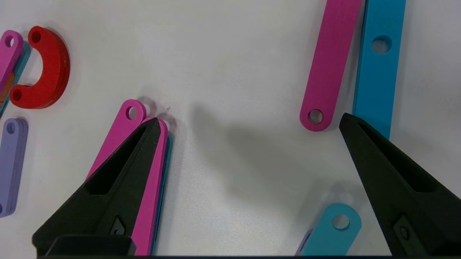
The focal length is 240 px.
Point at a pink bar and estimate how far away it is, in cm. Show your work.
Location: (312, 103)
Edges: (313, 59), (344, 67)
Size in the image = √((344 - 313)² + (67 - 59)²) = 32 px
Actual size ≈ 1.7 cm
Distance = focal length · actual size / size in the image = 240 · 1.7 / 32 = 12.8 cm
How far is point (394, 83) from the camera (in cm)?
12.3
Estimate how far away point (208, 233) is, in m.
0.158
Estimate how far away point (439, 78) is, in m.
0.125
